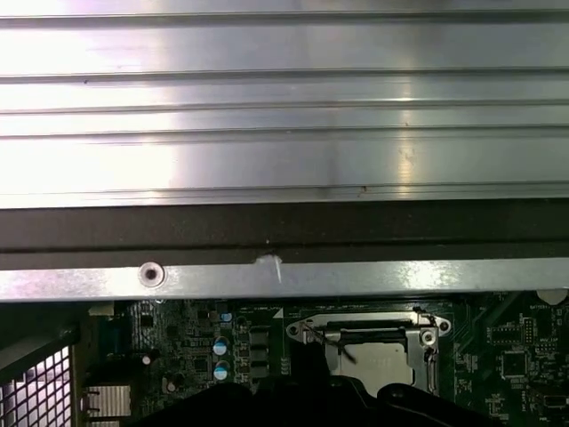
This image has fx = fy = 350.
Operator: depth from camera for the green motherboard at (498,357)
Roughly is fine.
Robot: 22 cm
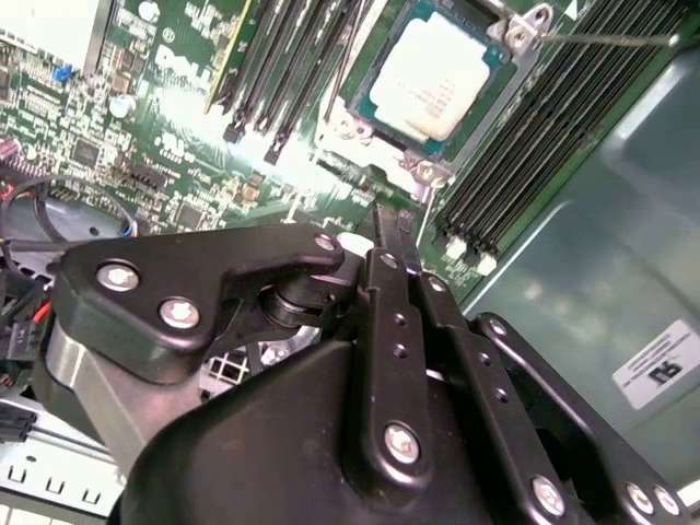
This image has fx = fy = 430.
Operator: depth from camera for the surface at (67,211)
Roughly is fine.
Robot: 25 cm
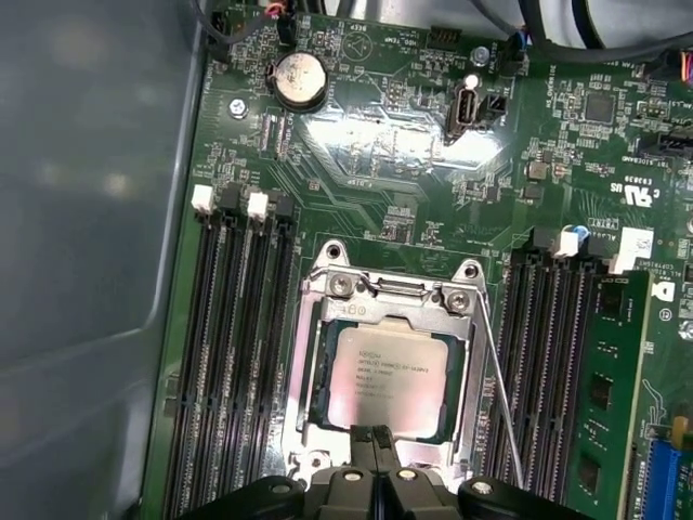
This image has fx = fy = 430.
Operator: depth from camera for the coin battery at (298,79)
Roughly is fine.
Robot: 17 cm
